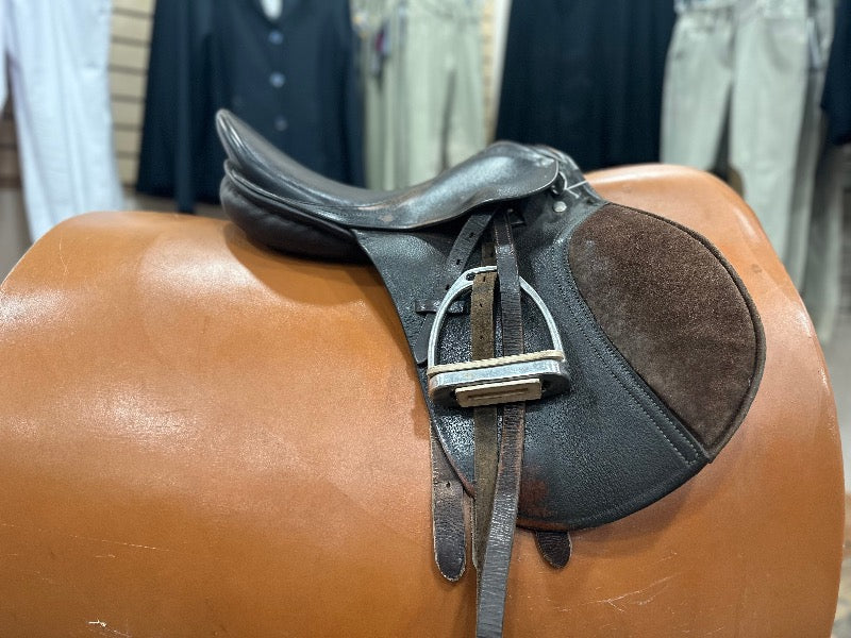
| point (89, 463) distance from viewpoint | 568 mm. |
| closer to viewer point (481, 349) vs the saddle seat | Point (481, 349). |
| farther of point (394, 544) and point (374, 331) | Point (374, 331). |
